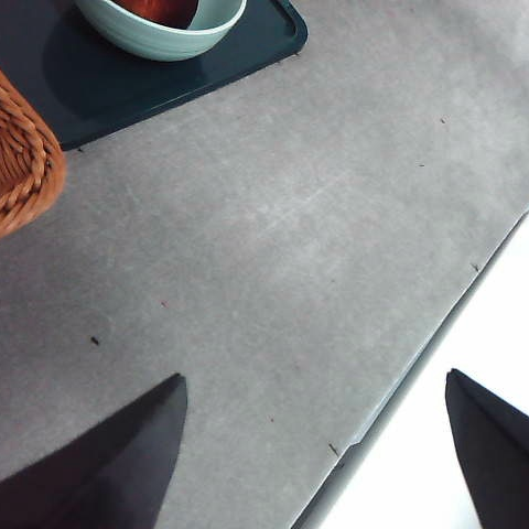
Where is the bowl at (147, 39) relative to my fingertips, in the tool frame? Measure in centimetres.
The TCP reaches the bowl at (147, 39) after a tool-frame translation of 10.7 centimetres to the left, 9.3 centimetres up and 23.7 centimetres forward.
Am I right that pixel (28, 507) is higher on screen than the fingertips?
Nope.
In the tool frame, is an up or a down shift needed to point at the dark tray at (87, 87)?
In the gripper frame, the vertical direction toward the dark tray at (87, 87) is up.
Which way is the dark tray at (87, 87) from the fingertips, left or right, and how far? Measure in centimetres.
For the dark tray at (87, 87): 15.1 centimetres to the left.
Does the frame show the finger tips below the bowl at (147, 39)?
Yep.
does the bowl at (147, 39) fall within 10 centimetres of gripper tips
Nope
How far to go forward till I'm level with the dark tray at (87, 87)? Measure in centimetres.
The dark tray at (87, 87): 24.3 centimetres.
